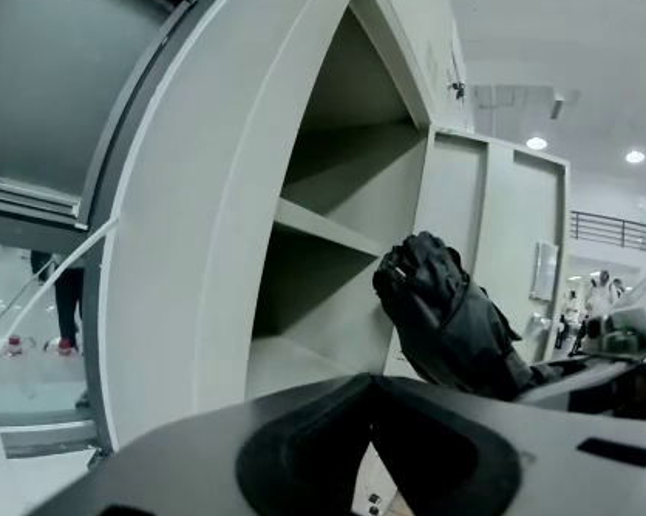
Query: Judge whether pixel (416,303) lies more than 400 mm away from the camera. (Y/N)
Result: N
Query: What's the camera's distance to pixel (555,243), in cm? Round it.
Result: 26 cm
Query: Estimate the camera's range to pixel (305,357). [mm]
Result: 387 mm
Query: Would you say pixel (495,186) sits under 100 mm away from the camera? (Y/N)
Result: N
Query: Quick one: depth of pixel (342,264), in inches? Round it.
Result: 16 in
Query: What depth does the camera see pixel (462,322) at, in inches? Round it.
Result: 5 in
